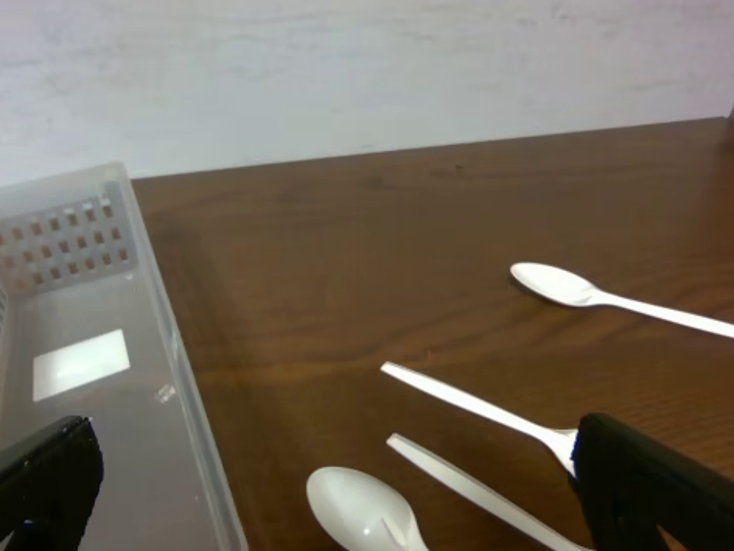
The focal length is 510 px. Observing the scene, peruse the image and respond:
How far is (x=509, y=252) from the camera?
42.6cm

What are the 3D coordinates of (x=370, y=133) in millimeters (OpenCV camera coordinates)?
(3, -165, 585)

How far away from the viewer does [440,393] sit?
1.001 feet

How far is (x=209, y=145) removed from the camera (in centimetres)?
55.7

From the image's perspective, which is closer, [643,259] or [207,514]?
[207,514]

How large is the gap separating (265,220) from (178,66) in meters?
0.186

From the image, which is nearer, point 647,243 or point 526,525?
point 526,525

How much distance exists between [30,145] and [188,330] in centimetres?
33.9

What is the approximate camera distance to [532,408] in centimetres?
29.5

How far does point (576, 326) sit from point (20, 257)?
41.4 cm

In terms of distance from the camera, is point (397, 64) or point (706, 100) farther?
point (706, 100)

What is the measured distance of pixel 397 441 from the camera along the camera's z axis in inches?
10.96

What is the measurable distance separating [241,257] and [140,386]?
0.152 m

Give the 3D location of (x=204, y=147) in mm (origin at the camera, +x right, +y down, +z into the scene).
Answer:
(-184, -145, 556)

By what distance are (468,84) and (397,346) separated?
362 millimetres

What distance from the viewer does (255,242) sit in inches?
17.86

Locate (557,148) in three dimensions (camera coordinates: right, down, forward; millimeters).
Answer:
(218, -146, 597)

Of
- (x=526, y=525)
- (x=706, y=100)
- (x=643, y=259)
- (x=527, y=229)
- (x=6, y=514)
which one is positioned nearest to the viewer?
(x=6, y=514)

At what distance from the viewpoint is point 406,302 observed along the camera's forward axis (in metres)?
0.376

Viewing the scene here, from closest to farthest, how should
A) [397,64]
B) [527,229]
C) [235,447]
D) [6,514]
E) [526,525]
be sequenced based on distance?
[6,514]
[526,525]
[235,447]
[527,229]
[397,64]

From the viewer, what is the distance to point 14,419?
0.292m

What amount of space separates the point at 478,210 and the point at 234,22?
0.987 feet

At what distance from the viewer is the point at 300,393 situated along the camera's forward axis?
30.7cm
